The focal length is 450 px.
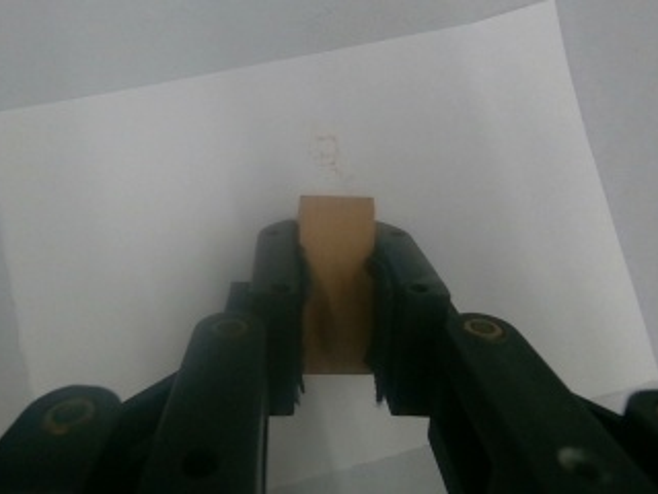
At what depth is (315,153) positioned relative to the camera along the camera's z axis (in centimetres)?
11.3

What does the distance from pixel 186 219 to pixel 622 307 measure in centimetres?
11.6

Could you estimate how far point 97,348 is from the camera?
0.328ft

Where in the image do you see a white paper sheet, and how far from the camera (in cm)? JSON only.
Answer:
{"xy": [144, 206], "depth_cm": 10.4}

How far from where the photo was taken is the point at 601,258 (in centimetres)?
12.5

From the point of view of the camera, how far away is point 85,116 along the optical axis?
0.103 m

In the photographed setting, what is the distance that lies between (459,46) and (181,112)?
0.247ft

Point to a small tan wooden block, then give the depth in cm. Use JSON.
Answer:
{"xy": [334, 221], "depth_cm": 9.1}

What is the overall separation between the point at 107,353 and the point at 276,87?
0.251 feet

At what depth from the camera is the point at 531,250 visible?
12.1 centimetres

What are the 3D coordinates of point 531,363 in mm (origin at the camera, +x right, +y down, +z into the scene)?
(29, 17, 66)

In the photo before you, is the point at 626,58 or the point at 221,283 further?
the point at 626,58

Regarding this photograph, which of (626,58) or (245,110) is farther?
(626,58)

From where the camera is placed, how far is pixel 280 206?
110mm

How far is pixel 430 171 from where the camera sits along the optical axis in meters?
0.118

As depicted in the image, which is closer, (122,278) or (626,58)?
(122,278)

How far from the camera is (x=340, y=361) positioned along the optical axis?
9.1cm

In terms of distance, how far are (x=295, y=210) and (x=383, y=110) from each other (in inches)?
1.45

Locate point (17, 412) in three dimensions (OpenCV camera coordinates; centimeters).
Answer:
(-7.1, 3.8, 9.6)
